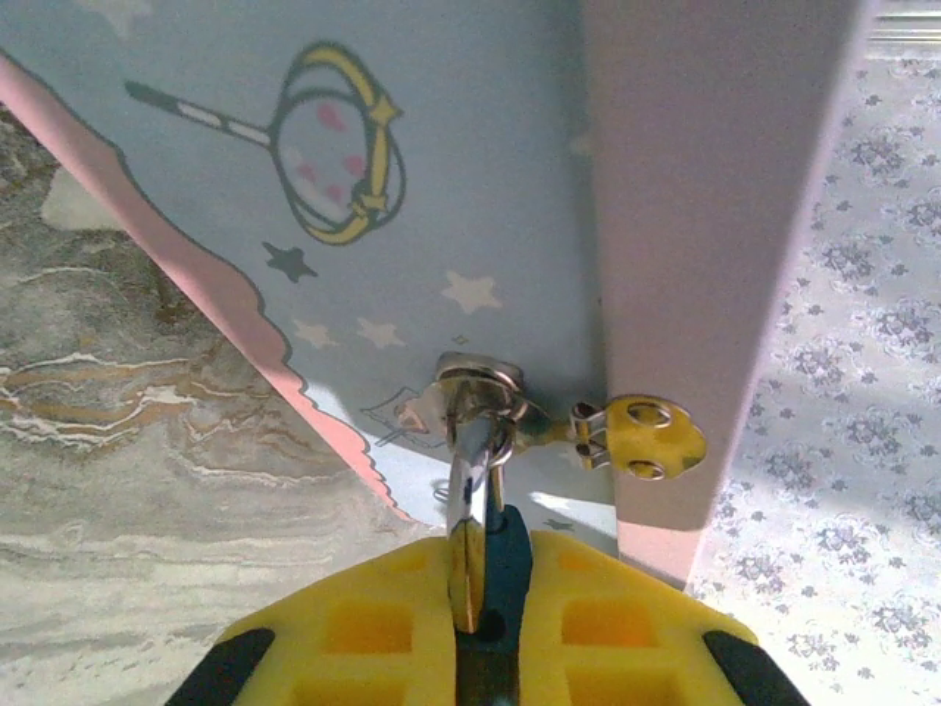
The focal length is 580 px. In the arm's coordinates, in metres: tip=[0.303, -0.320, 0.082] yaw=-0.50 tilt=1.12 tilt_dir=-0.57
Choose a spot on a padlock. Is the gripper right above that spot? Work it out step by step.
Padlock: pixel (509, 567)
Spot straight below the gripper: (202, 456)
Offset right in the picture ≈ -0.008 m (as if seen from straight overhead; perspective puts the point's pixel right of the landing spot)
Offset up in the picture ≈ 0.012 m (as if seen from straight overhead; perspective puts the point's pixel below the landing spot)
Picture right, in the arm's axes = (cos(yaw), sin(yaw)) = (cos(-0.50), sin(-0.50)) = (0.878, -0.479)
Picture up, in the arm's axes = (-sin(yaw), cos(yaw)) = (0.479, 0.878)
Move = offset right × picture right + offset up × picture up = -0.008 × (0.878, -0.479) + 0.012 × (0.479, 0.878) = (-0.001, 0.014) m
Target = tip + move = (0.303, -0.320) + (-0.001, 0.014) = (0.302, -0.306) m
Distance to move = √((-0.001)² + 0.014²) = 0.014 m
Lined up (within 0.02 m)? 0.014 < 0.02, so yes
